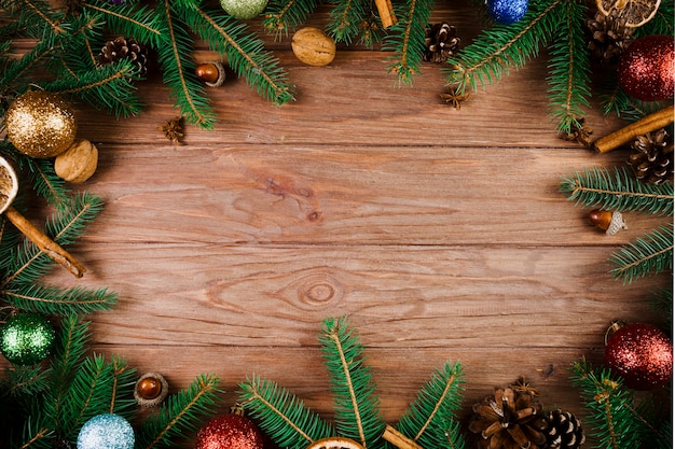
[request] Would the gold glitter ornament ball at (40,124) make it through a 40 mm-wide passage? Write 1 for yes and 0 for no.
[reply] 0
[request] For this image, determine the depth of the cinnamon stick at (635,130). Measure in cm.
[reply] Approx. 74.9 cm
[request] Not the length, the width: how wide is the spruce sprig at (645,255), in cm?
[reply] Approx. 3.7 cm
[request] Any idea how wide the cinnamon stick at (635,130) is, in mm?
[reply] Approx. 13 mm
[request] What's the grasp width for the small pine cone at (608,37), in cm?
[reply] Approx. 3.9 cm
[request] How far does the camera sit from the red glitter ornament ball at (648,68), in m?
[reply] Approx. 0.717 m
